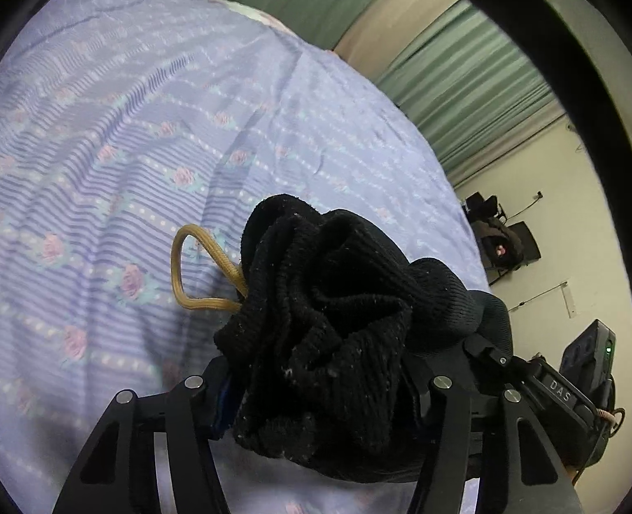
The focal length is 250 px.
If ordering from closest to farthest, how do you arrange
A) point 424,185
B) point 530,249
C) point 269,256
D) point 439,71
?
1. point 269,256
2. point 424,185
3. point 439,71
4. point 530,249

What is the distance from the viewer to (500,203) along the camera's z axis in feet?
6.757

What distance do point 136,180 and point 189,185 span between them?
0.167 ft

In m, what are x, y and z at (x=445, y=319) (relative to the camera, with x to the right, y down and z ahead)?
(0.062, 0.029, 0.107)

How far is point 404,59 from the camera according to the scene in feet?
4.663

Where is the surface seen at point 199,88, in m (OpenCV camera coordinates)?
(-0.156, -0.228, 0.259)

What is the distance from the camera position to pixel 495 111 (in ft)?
5.127

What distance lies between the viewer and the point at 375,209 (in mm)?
374

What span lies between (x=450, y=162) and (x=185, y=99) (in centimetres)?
251.5

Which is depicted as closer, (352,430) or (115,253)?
(352,430)

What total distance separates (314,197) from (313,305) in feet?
0.723

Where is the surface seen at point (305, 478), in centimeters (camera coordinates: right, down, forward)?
(-0.9, 17.3, 14.3)

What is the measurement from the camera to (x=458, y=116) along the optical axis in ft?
5.636

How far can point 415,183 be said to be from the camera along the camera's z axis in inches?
23.08

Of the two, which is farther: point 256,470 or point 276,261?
point 256,470

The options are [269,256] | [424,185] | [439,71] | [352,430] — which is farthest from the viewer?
[439,71]

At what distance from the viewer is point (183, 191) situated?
19.5 cm

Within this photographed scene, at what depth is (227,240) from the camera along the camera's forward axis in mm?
202

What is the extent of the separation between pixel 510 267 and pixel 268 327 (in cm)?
234.4

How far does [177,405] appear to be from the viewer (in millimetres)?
59

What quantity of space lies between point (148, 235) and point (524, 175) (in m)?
2.976

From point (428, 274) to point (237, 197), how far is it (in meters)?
0.181

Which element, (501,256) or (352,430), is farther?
(501,256)
